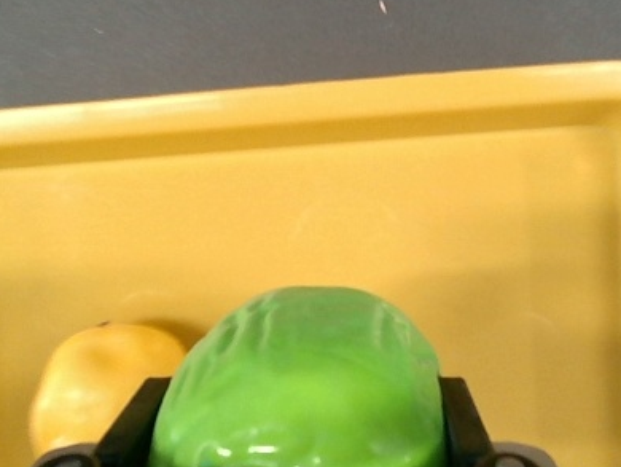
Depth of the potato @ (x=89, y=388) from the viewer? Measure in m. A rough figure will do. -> About 0.24 metres.
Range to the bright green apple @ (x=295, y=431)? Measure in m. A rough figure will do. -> About 0.11 metres.
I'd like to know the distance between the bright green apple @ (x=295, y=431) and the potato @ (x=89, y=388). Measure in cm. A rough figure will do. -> About 15 centimetres.
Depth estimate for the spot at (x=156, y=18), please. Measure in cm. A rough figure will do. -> About 25 centimetres.
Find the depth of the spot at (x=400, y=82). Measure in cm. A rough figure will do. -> About 22 centimetres.
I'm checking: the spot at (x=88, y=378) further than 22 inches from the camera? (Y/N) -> N.
